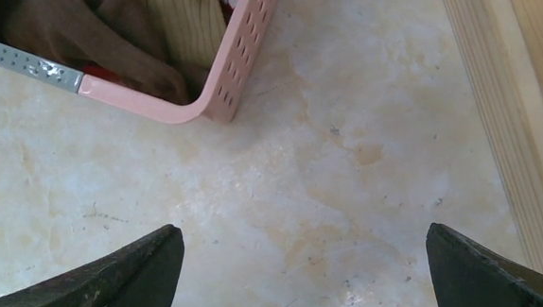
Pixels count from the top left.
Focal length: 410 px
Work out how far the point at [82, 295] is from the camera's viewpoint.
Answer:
8.7cm.
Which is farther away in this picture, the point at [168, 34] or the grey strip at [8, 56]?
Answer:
The point at [168, 34].
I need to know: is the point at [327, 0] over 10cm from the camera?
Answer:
Yes.
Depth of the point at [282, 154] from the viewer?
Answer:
28.2cm.
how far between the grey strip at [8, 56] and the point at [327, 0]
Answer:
19.3cm.
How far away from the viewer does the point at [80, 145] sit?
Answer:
30.2cm.
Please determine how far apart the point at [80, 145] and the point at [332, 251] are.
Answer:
19.0cm.
